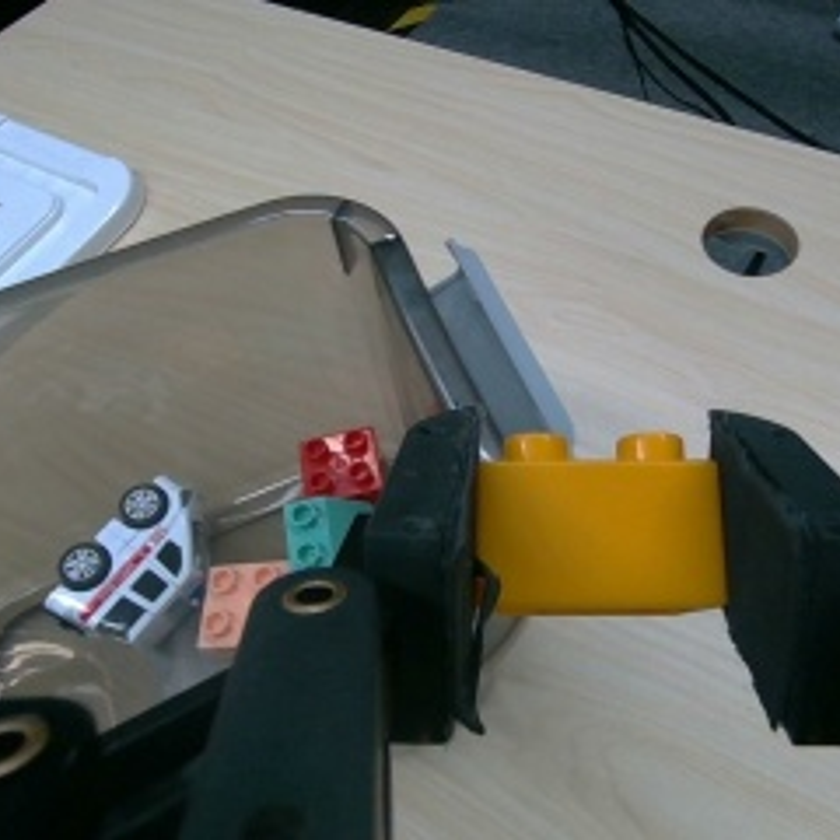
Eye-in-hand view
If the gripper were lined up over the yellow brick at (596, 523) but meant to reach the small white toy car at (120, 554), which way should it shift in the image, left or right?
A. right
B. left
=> B. left
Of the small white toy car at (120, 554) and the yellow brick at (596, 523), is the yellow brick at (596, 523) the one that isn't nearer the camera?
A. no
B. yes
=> A. no
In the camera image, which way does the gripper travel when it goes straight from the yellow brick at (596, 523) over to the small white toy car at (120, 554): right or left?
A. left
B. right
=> A. left
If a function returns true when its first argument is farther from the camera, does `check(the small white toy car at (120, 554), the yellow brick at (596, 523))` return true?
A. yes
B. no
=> A. yes
